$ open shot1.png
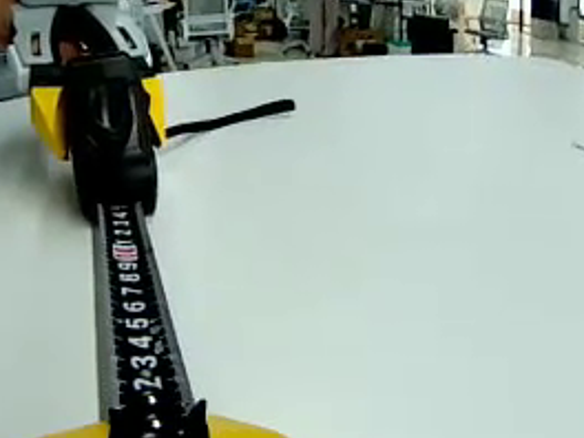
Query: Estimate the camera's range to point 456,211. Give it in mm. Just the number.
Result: 256
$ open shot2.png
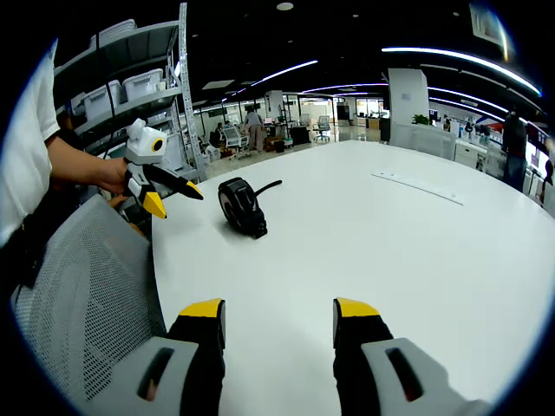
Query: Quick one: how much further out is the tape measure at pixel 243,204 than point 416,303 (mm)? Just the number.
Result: 138
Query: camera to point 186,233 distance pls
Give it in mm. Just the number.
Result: 332
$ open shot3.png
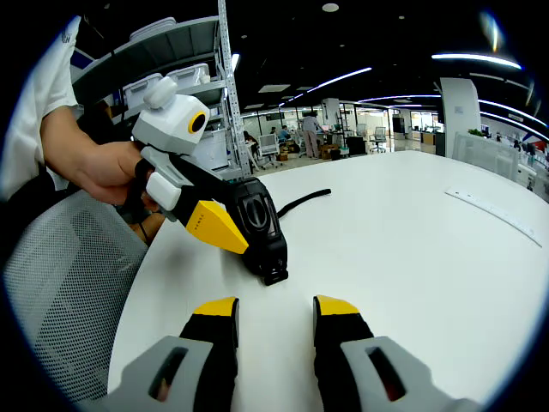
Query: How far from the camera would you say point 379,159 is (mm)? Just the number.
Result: 593
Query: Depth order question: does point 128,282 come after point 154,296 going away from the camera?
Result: Yes
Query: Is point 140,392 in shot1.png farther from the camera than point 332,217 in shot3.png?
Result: No
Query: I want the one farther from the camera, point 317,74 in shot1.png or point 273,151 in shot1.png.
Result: point 317,74 in shot1.png
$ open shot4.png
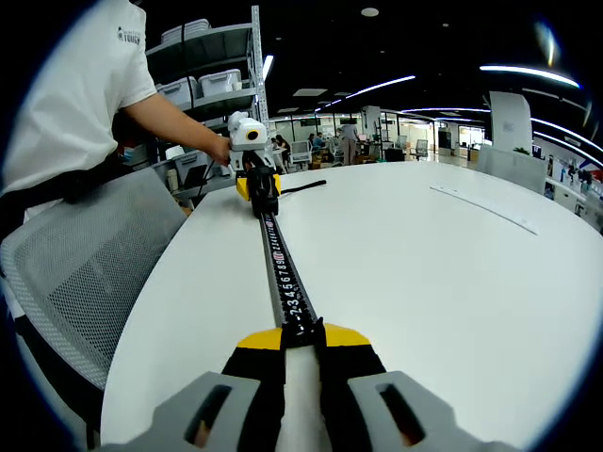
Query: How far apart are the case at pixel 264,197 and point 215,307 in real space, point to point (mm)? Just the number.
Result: 210
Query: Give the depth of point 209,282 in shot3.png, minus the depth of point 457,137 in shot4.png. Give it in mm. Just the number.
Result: -4107
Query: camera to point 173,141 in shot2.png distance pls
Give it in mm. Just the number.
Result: 1007
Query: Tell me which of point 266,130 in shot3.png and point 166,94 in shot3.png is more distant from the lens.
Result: point 266,130 in shot3.png
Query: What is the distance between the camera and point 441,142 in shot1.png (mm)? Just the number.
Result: 357
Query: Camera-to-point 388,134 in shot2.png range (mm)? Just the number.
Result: 4054
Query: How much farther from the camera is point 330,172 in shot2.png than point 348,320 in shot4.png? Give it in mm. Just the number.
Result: 400
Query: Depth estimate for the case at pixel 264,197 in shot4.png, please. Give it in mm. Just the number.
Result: 322
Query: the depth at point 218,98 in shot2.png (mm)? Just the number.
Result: 4810
